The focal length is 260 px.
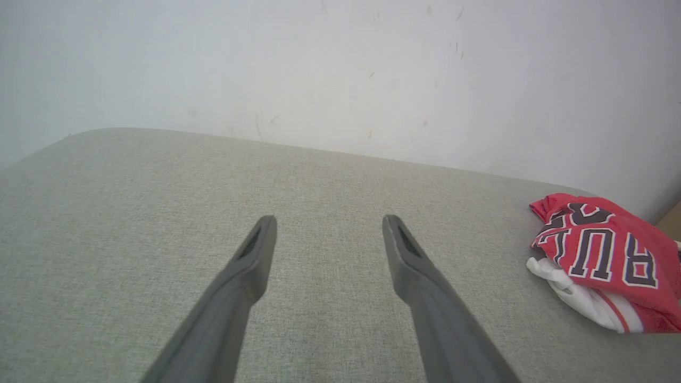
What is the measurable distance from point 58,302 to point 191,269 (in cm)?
8.8

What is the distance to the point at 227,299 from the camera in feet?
0.217

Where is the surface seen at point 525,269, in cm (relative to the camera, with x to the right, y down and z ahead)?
(19.6, 8.8, 27.2)

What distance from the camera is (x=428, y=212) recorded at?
12.89 inches

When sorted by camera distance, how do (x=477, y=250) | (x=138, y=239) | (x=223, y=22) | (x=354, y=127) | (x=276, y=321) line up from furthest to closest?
(x=354, y=127)
(x=223, y=22)
(x=477, y=250)
(x=138, y=239)
(x=276, y=321)

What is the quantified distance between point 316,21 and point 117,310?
535 millimetres

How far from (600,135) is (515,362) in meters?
0.789

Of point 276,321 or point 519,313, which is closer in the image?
point 276,321

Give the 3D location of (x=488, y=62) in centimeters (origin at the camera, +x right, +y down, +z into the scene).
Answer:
(32.5, -26.8, 56.4)

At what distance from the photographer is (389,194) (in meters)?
0.350

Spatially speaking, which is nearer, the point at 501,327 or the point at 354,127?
the point at 501,327

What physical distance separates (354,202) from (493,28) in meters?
0.501

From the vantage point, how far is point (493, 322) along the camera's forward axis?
21.6cm

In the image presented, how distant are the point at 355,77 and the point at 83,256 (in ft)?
1.717

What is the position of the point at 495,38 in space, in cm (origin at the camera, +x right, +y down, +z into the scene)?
(32.7, -30.7, 53.8)

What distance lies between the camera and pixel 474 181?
1.484 ft

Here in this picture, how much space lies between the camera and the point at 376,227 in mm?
284

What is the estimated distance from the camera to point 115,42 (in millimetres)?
503

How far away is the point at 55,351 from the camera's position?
15.1cm

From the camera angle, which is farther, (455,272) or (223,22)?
(223,22)

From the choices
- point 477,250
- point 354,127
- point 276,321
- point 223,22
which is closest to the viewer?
point 276,321

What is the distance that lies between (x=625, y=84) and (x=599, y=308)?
70.4 cm

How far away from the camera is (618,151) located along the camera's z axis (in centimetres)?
70.4
